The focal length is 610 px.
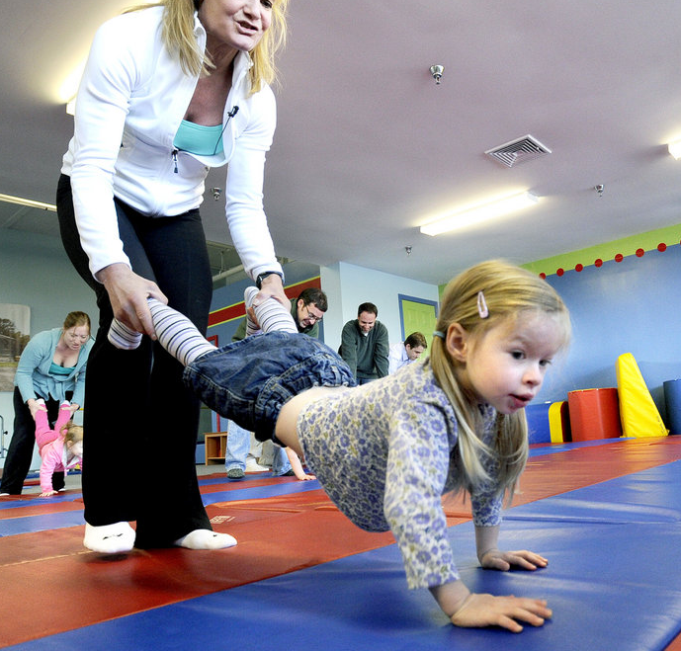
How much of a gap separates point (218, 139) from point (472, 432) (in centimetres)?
92

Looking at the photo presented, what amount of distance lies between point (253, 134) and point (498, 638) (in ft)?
4.09

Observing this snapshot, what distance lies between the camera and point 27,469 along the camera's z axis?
12.6 feet

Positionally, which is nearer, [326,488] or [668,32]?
[326,488]

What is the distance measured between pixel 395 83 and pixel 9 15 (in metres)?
2.20

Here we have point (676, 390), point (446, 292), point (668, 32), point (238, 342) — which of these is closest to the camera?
point (446, 292)

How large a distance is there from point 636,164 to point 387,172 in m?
2.18

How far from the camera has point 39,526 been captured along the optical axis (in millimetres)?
2109

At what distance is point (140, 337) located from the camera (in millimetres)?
1219

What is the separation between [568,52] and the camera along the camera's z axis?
368 cm

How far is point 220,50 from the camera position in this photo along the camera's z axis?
52.8 inches

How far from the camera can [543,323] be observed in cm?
81

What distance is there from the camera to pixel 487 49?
359 centimetres

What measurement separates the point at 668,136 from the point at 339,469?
4.99 meters

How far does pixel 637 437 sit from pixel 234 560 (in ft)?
19.5

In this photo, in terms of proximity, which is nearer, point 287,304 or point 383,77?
point 287,304

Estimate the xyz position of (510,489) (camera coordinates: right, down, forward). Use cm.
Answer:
(29, 28, 104)

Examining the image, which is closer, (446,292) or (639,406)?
(446,292)

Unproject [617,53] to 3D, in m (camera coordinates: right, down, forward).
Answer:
(1.70, -1.67, 3.72)

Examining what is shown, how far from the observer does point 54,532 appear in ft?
6.07

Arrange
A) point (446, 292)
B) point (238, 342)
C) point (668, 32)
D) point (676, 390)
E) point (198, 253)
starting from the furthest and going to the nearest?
point (676, 390), point (668, 32), point (198, 253), point (238, 342), point (446, 292)

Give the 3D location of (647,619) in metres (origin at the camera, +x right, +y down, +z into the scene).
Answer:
(0.34, 0.33, 0.68)

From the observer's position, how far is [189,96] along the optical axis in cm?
129
